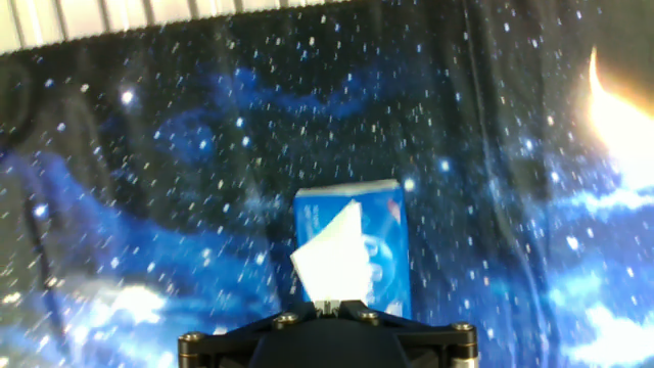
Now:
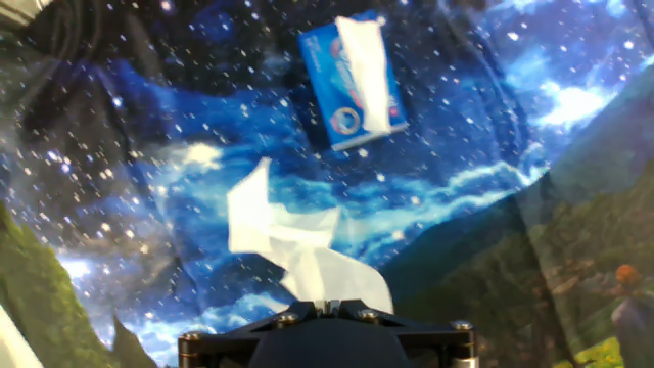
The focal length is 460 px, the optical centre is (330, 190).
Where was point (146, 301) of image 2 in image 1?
out of view
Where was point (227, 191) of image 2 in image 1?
hidden
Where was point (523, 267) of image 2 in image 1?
out of view
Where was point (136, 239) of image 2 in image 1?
out of view
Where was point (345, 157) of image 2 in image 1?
hidden
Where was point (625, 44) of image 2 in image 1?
out of view
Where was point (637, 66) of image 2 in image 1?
out of view
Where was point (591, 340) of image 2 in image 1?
out of view
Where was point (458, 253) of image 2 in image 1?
out of view
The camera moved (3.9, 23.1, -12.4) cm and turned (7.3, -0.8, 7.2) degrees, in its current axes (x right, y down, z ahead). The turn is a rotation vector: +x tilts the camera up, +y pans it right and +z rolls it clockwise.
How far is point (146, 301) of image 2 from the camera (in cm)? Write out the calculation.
Match in image 1: out of view, so can't triangulate
Depth: about 56.2 cm
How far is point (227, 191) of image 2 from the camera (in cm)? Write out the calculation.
Match in image 1: hidden, so can't triangulate
Depth: about 56.8 cm
